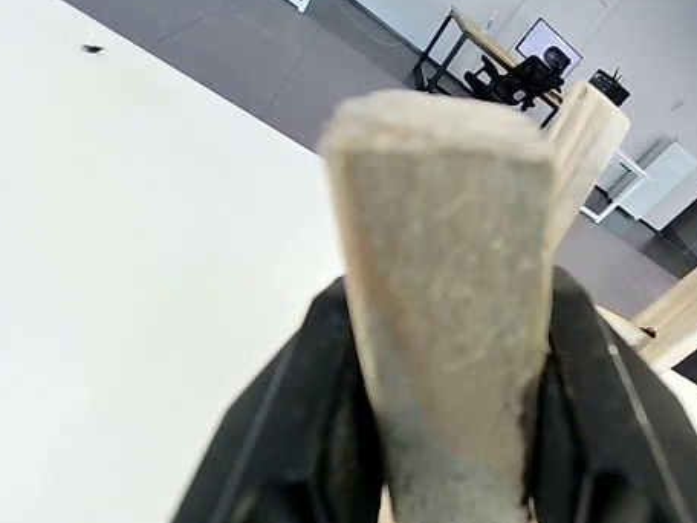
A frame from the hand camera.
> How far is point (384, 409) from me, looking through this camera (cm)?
About 6.4 cm
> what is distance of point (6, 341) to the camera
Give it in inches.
About 9.9 in
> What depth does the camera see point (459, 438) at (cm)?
About 6.5 cm
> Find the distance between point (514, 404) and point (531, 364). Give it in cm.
About 0.6 cm
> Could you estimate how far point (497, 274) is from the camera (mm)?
About 55 mm
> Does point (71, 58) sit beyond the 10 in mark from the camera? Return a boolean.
True
